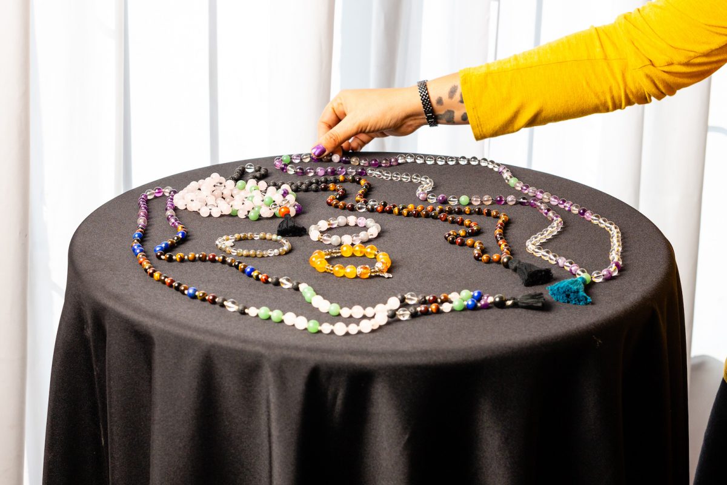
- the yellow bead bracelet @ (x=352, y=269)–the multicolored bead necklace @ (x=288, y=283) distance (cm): 6.4
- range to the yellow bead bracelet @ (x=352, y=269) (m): 1.083
